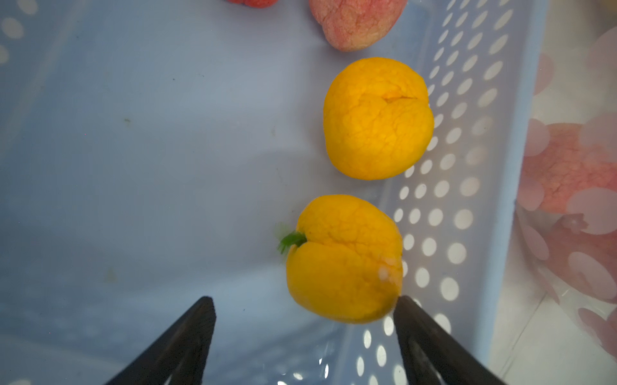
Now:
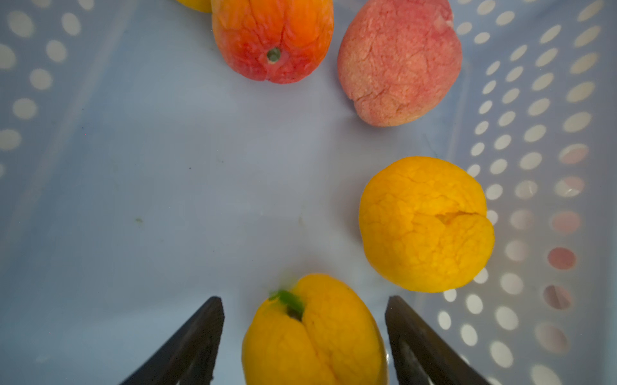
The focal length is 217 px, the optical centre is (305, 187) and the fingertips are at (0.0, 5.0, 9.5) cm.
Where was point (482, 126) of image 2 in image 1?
[439, 53]
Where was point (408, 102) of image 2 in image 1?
[363, 12]
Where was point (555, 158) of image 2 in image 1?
[486, 53]
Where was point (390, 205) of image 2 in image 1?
[342, 90]
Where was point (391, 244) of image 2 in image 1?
[341, 119]
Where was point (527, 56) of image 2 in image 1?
out of view
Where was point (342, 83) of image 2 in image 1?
[311, 7]
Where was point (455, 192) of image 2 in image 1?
[397, 78]
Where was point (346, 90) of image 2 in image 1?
[314, 12]
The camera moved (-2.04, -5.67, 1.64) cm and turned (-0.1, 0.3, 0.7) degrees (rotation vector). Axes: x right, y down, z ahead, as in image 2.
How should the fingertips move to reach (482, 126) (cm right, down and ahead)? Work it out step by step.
Match in image 1: (439, 53)
Lens distortion: small
Corrected for the turn = (439, 53) rotated by (0.1, -0.3, -0.7) degrees = (436, 51)
Shift in y = 51 - 126 = -75 px
Pixels from centre = 51 - 187 = -136 px
Depth = (focal length · move down - pixels from centre · move ahead) / shift = (217 · (-5.67) - (-136) · 1.64) / (-75) = (-1230.39 - (-223.04)) / (-75) = -1007.35 / (-75) = 13.4 cm
Right of the camera ≈ 11.0 cm
Down from the camera ≈ -3.6 cm
From the fingertips = (right, down, depth) - fingertips = (11.0, -3.6, 13.4) - (0.0, 5.0, 9.5) = (11.0, -8.6, 3.9) cm
Would the fingertips close on that exact spot? no
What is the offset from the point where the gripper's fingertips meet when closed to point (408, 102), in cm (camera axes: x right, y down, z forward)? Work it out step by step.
Match in image 1: (363, 12)
Lens distortion: small
Corrected for the turn = (363, 12) rotated by (0.1, -0.3, -0.7) degrees = (360, 11)
Shift in y = 11 - 102 = -91 px
Pixels from centre = 11 - 187 = -176 px
Depth = (focal length · move down - pixels from centre · move ahead) / shift = (217 · (-5.67) - (-176) · 1.64) / (-91) = (-1230.39 - (-288.64)) / (-91) = -941.75 / (-91) = 10.3 cm
Right of the camera ≈ 4.9 cm
Down from the camera ≈ -3.8 cm
From the fingertips = (right, down, depth) - fingertips = (4.9, -3.8, 10.3) - (0.0, 5.0, 9.5) = (4.9, -8.8, 0.8) cm
Would the fingertips close on that exact spot? no
